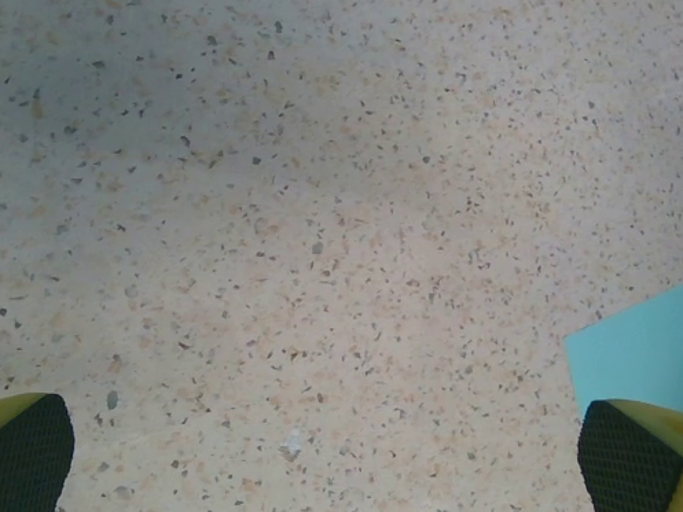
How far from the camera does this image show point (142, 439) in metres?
0.169

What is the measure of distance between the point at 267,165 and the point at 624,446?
0.466 ft

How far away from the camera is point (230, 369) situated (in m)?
0.182

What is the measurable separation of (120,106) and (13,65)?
0.107 feet

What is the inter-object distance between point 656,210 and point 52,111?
0.293 metres

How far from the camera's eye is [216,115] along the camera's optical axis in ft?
0.601

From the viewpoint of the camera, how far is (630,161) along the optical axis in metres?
0.285

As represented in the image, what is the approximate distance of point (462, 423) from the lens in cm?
22.7

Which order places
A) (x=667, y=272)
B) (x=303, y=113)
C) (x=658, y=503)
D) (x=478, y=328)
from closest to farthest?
(x=658, y=503) < (x=303, y=113) < (x=478, y=328) < (x=667, y=272)

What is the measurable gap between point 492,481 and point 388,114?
160 mm

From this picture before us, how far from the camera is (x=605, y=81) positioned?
0.279 metres

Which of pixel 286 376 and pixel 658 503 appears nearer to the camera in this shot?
pixel 658 503

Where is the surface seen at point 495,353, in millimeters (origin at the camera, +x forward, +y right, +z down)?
(237, 66, 42)

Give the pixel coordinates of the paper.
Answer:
(675, 343)

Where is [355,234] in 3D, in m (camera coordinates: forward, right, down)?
(0.207, 0.005, -0.009)

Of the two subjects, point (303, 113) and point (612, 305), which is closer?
point (303, 113)

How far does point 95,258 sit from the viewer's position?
0.164 meters

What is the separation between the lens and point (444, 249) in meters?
0.227
